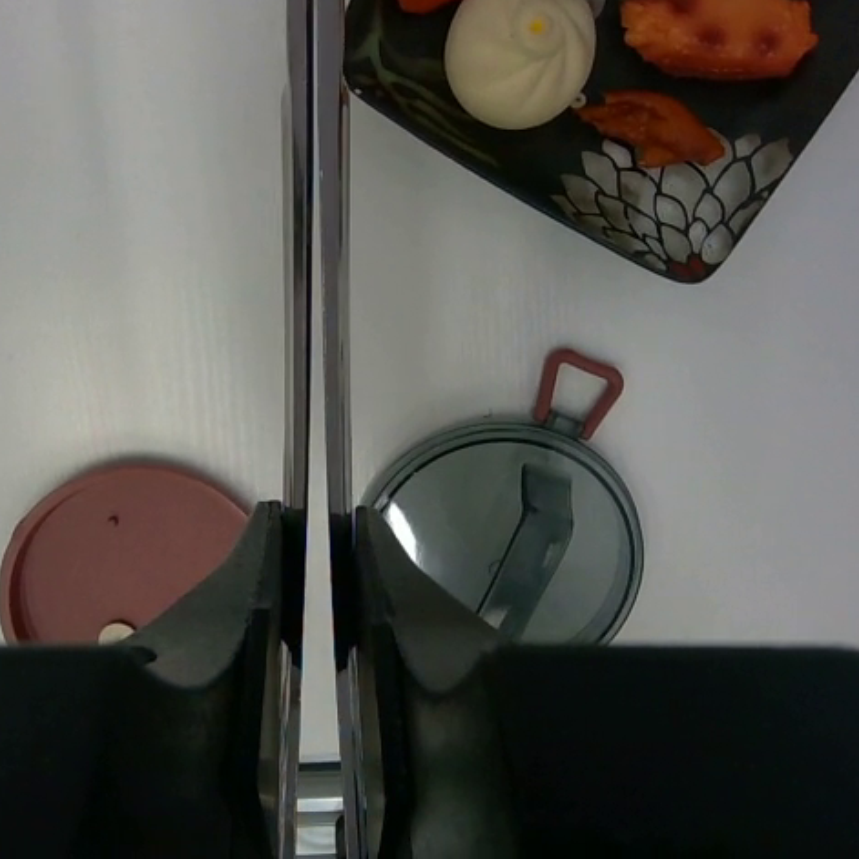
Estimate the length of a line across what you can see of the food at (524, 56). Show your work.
Real size ~ 5.7 cm
Edges: (445, 56), (593, 56)
Size in pixels = 593 - 445 = 148 px
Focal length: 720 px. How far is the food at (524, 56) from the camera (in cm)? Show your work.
Distance = focal length * real size / size in pixels = 720 * 5.7 / 148 = 27.7 cm
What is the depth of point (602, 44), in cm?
29.8
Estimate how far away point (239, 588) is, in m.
0.10
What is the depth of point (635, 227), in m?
0.31
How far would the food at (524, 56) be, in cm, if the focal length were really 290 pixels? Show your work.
Distance = focal length * real size / size in pixels = 290 * 5.7 / 148 = 11.2 cm
